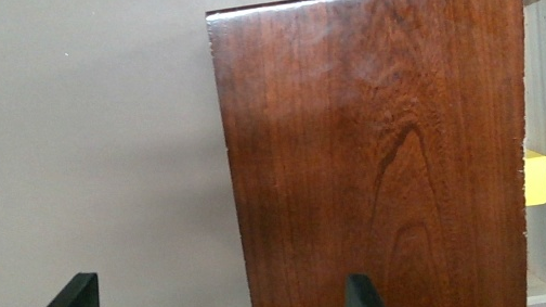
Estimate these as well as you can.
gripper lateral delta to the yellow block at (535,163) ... 29.0cm to the right.
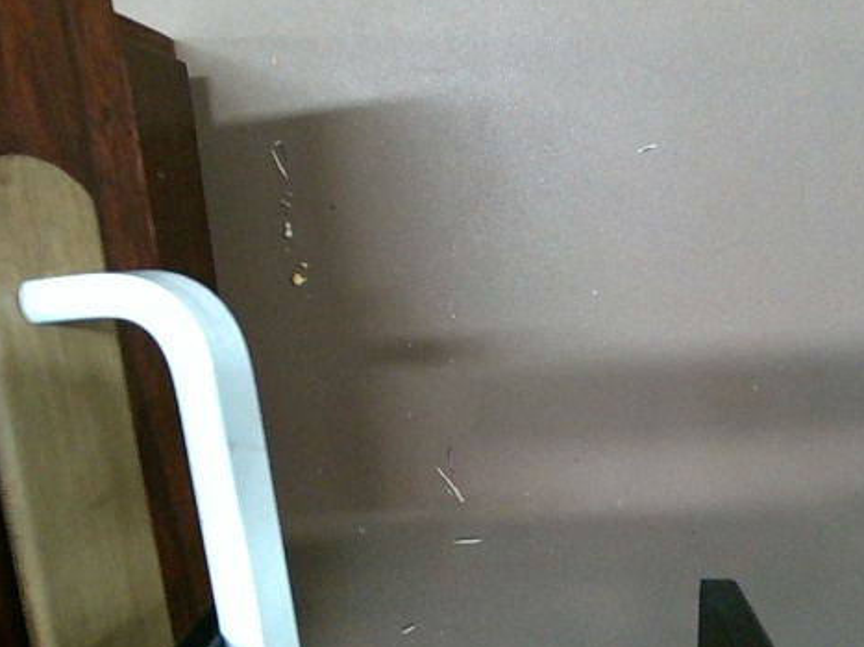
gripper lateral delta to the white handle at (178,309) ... 4.7cm to the left.
